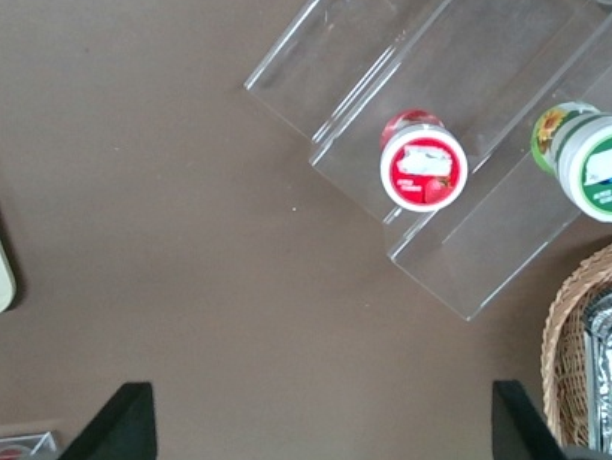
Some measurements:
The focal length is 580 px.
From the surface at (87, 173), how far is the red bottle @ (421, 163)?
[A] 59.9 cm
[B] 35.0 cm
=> [B]
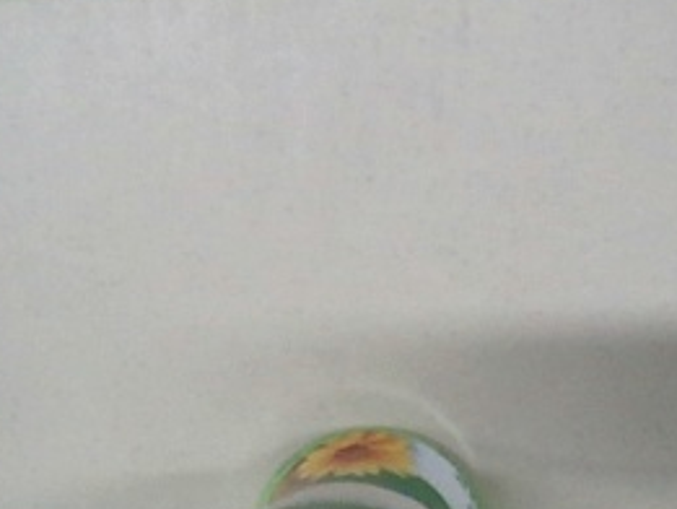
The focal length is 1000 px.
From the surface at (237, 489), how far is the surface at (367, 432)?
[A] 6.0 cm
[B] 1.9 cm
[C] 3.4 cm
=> [C]
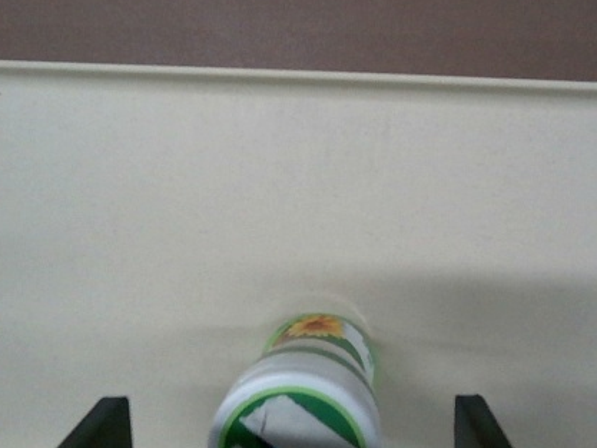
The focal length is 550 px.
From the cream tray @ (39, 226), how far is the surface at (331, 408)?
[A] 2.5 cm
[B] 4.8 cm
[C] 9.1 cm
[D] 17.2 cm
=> [D]
